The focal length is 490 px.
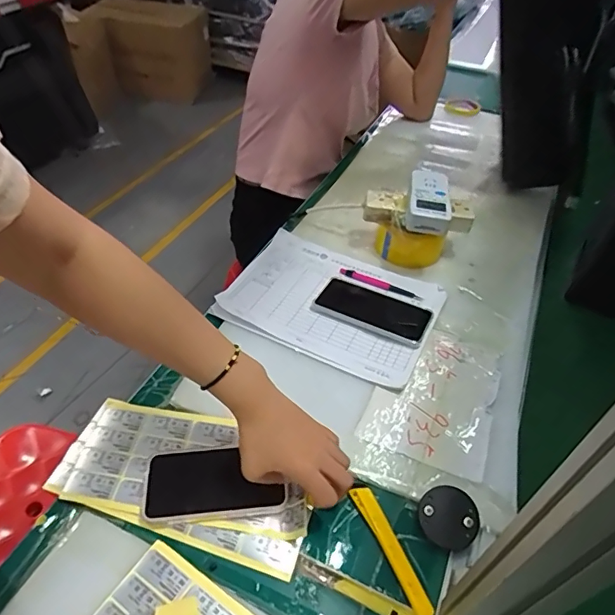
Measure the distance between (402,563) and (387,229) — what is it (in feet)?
1.572

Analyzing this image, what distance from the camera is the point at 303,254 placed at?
0.792 metres

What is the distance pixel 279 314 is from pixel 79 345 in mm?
1171

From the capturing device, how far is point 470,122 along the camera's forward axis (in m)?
1.205

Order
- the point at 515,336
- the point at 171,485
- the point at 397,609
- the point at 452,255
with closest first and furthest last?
the point at 397,609, the point at 171,485, the point at 515,336, the point at 452,255

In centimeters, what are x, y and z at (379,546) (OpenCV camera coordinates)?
(7.1, 23.7, 48.5)

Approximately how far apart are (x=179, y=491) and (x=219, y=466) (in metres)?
0.048

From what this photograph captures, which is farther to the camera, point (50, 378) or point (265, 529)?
point (50, 378)

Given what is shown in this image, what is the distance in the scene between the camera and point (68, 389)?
1.476 meters

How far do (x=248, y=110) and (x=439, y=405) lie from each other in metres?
0.717

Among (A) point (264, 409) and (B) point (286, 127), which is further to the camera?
(B) point (286, 127)

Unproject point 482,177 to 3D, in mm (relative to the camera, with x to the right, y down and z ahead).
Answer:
(366, -273, 1024)

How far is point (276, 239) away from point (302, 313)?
167mm

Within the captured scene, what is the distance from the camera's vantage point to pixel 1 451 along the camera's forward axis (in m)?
0.849

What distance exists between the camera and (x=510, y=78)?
0.983m

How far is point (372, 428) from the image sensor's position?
0.574 meters

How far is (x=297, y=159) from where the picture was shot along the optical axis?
980 millimetres

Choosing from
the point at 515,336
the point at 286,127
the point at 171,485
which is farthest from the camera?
the point at 286,127

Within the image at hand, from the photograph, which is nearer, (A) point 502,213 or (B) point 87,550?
(B) point 87,550

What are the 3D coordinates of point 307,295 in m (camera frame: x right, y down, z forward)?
(0.000, -0.018, 0.735)

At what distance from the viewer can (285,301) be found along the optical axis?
723 millimetres

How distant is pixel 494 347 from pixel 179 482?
44.2cm

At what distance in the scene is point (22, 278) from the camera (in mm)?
375
